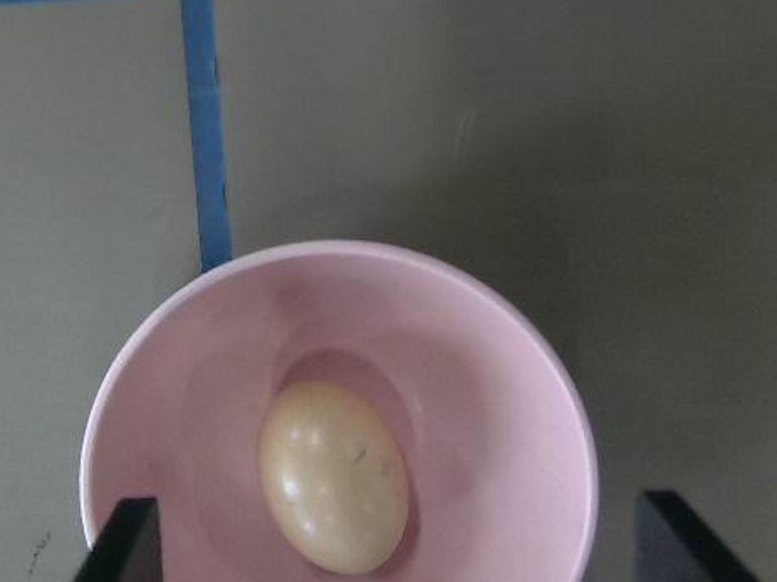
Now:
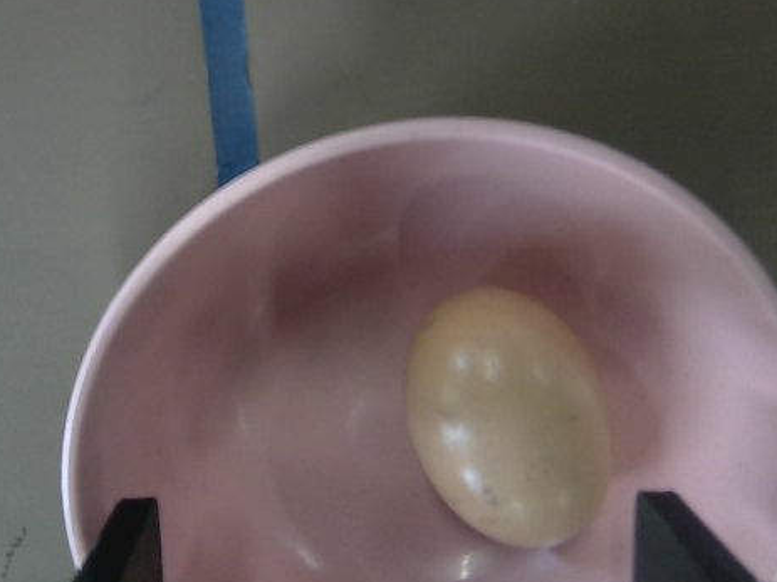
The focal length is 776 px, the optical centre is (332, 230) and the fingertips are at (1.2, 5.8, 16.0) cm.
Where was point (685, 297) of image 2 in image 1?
[487, 376]
